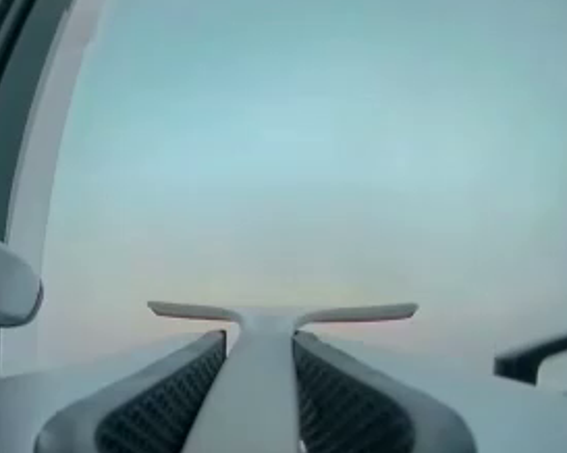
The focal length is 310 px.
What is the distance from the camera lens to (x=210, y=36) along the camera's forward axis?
0.833 feet

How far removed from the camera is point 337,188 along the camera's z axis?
0.723 feet

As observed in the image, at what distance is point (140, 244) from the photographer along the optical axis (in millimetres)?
217

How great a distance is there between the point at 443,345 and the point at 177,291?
0.552ft

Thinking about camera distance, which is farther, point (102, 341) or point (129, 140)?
point (129, 140)

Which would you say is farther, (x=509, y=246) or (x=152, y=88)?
(x=152, y=88)

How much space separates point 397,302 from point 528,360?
9.4 centimetres

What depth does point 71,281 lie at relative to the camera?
0.213m

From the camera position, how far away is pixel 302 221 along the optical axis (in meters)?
0.216

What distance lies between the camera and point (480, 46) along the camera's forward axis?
242 millimetres

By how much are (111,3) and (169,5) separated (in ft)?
0.261

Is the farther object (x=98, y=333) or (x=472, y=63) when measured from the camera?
(x=472, y=63)

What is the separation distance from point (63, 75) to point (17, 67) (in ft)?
0.155

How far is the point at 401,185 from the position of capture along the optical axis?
0.218m

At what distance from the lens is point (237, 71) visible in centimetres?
24.4

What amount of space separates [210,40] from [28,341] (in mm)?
305

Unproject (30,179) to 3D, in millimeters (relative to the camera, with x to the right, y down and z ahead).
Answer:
(-226, -36, 229)

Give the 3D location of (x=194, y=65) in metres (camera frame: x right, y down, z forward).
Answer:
(-0.079, -0.142, 0.248)

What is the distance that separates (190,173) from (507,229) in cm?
24.0

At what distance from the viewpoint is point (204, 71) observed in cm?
24.6

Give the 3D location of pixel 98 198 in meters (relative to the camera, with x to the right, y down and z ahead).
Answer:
(-0.147, -0.019, 0.226)
